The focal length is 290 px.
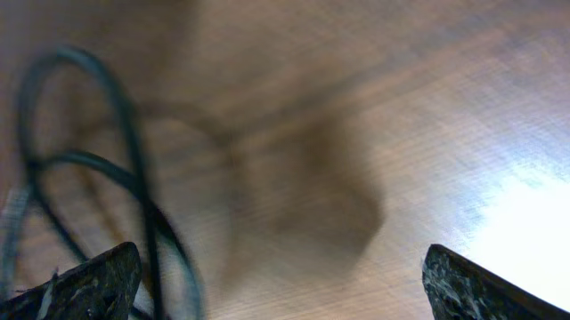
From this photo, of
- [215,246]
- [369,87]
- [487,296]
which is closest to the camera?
[487,296]

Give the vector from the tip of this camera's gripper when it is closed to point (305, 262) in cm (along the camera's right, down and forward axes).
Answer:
(1.0, 1.1, 3.3)

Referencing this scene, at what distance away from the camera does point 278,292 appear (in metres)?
0.13

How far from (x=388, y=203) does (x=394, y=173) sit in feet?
0.04

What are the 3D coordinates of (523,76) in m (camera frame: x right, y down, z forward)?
(0.085, -0.029, 0.101)

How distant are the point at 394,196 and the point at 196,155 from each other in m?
0.09

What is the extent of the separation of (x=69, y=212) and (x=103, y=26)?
9.6 cm

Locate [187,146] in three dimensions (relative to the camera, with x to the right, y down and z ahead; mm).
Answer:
(-43, -6, 131)

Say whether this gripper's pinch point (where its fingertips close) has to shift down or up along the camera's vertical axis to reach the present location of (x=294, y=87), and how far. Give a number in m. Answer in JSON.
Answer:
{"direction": "up", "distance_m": 0.064}

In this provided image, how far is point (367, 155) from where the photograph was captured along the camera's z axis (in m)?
0.12

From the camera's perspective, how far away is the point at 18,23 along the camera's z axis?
13.9cm

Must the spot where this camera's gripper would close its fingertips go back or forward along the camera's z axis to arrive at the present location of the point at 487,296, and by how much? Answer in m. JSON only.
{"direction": "back", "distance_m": 0.028}

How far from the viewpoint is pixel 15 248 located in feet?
0.53

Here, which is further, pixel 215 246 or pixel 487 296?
pixel 215 246

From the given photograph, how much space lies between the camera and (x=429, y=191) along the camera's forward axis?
0.11 m

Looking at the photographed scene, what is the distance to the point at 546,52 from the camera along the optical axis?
9.9cm

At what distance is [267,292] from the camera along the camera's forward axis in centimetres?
13.4

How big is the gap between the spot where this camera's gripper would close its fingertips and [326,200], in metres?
0.04

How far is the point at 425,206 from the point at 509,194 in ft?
0.10

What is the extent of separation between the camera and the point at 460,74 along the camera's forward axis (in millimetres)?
105

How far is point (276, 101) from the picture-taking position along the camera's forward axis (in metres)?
0.12

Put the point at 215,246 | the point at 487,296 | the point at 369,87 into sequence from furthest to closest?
1. the point at 215,246
2. the point at 369,87
3. the point at 487,296

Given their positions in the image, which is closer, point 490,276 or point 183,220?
point 490,276

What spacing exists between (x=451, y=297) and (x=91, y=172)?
0.524ft

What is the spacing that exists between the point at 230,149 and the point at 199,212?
34mm

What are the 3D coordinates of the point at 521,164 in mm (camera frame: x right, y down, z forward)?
(88, 2, 105)

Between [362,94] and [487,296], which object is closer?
[487,296]
